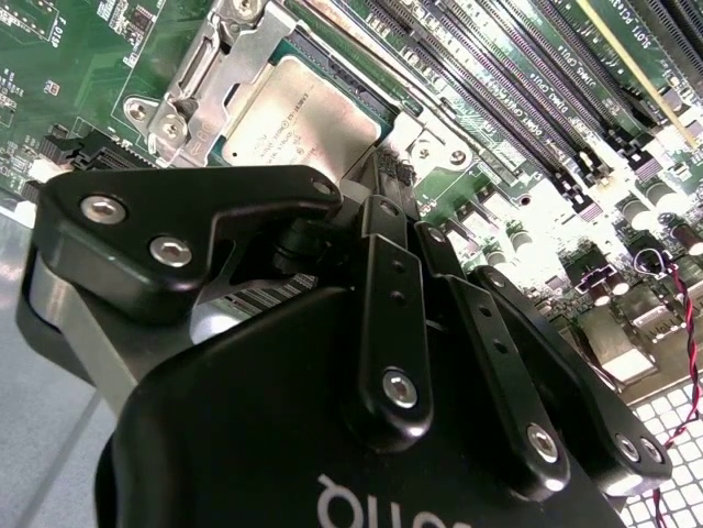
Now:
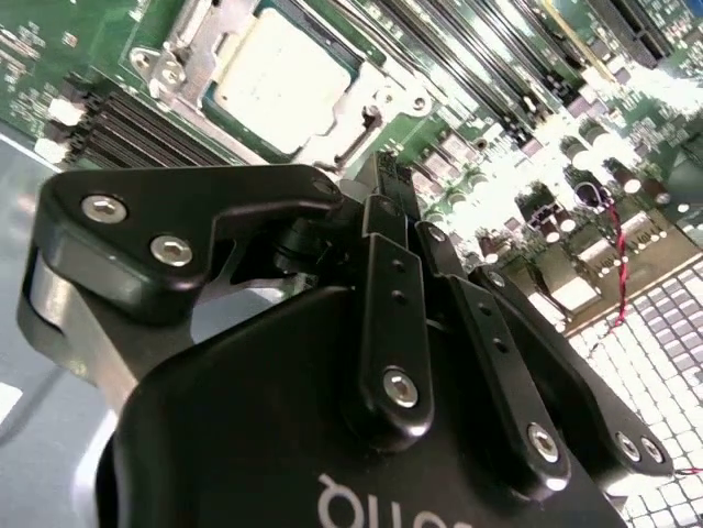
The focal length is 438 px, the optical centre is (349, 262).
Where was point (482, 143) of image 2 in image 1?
[527, 199]
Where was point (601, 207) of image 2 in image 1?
[663, 273]
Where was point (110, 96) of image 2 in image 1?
[100, 152]
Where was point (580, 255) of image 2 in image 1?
[633, 320]
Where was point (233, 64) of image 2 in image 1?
[244, 117]
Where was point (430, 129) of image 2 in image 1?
[468, 184]
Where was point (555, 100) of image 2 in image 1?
[617, 157]
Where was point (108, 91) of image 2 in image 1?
[98, 148]
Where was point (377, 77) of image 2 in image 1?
[412, 129]
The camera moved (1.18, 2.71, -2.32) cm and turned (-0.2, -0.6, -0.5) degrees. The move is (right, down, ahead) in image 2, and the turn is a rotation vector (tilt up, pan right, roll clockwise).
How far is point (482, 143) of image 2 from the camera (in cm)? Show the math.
In image 1: (527, 199)
Lens distortion: small
Without the rotation = (527, 199) rotated by (0.2, 0.6, 0.5) degrees = (533, 199)
Parallax in y = 199 − 143 = 56 px
Pixels from centre = 199 − 262 = -63 px
Depth = (focal length × move down − pixels from centre × move ahead) / parallax = (438 × 2.71 − (-63) × (-2.32)) / 56 = (1186.98 − 146.16) / 56 = 1040.82 / 56 = 18.6 cm
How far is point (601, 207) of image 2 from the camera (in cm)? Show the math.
In image 1: (663, 273)
Lens distortion: small
Without the rotation = (663, 273) rotated by (0.2, 0.6, 0.5) degrees = (670, 274)
Parallax in x = 670 − 601 = 69 px
Pixels from centre = 670 − 349 = 321 px
Depth = (focal length × move right − pixels from centre × move ahead) / parallax = (438 × 1.18 − 321 × (-2.32)) / 69 = (516.84 − (-744.72)) / 69 = 1261.56 / 69 = 18.3 cm
